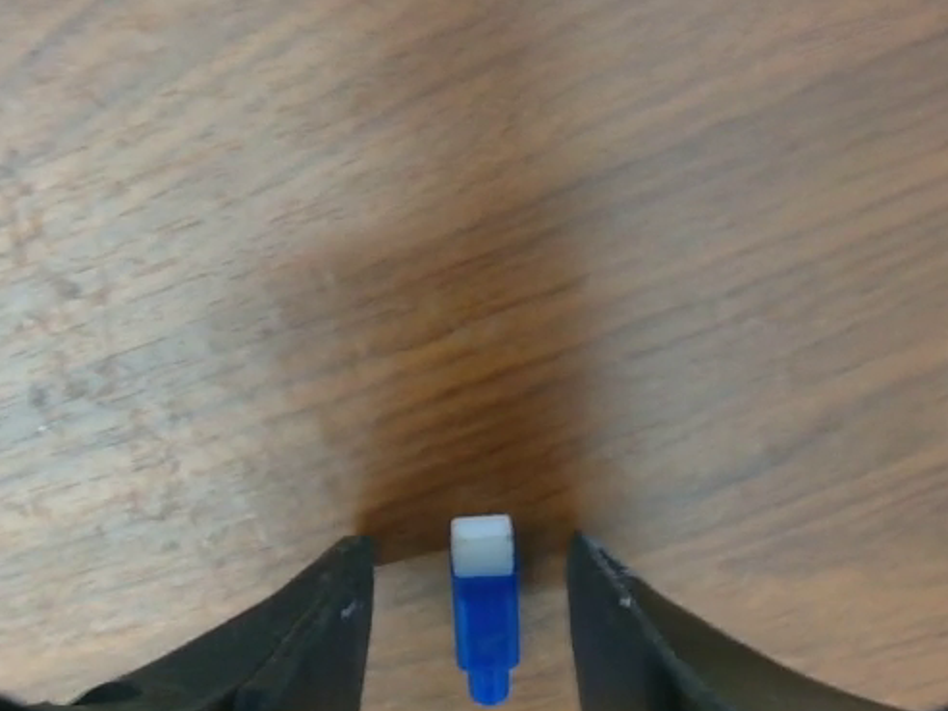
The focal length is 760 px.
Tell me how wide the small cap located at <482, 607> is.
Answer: Roughly 1.3 cm.
